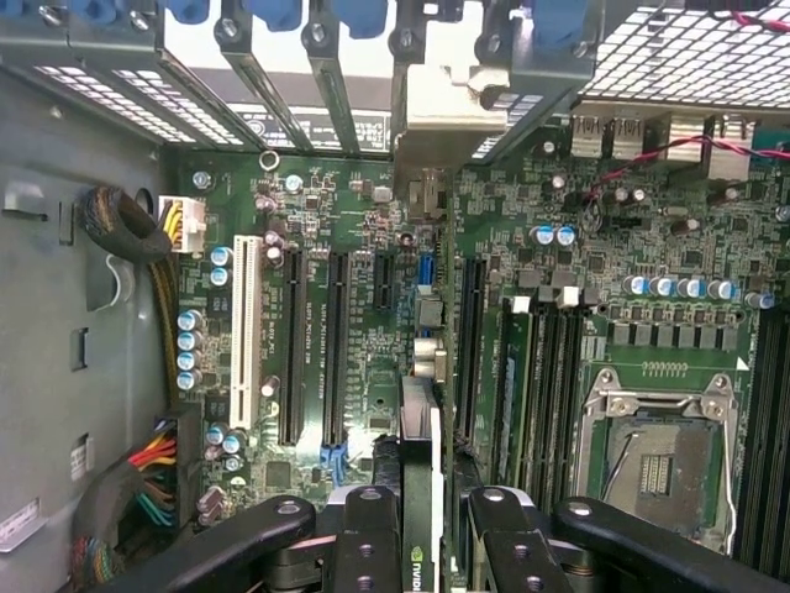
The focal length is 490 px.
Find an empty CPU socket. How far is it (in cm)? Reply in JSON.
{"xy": [656, 462], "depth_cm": 23.3}
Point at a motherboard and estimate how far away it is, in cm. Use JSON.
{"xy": [370, 235], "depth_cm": 22.3}
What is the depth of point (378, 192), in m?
0.220
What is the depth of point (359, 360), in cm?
22.8
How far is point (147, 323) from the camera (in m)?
0.211
